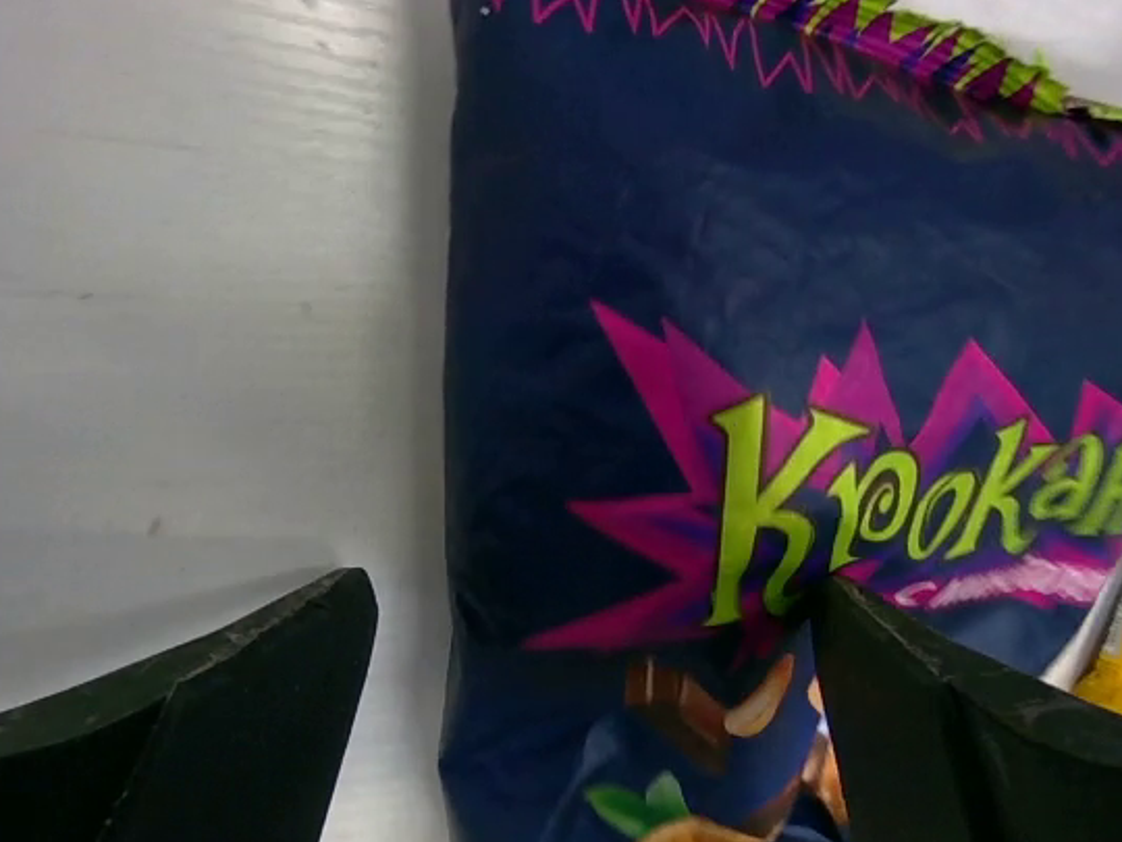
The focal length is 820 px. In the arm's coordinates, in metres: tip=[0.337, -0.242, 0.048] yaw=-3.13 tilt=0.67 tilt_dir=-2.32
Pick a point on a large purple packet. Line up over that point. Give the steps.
Large purple packet: at (798, 410)
Where the gripper would land: (588, 592)
Offset right in the image ~ 0.022 m
Offset up in the image ~ 0.039 m
Image right, in the arm's axes = (cos(yaw), sin(yaw)) = (cos(-3.13), sin(-3.13)) = (-1.000, -0.012)
Image up, in the arm's axes = (-sin(yaw), cos(yaw)) = (0.012, -1.000)
Move = offset right * image right + offset up * image up = 0.022 * (-1.000, -0.012) + 0.039 * (0.012, -1.000) = (-0.022, -0.039) m
New position = tip + move = (0.337, -0.242) + (-0.022, -0.039) = (0.315, -0.281) m
Distance to move = sqrt((-0.022)**2 + (-0.039)**2) = 0.045 m
Already lined up (within 0.02 m)? 0.045 >= 0.02, so no
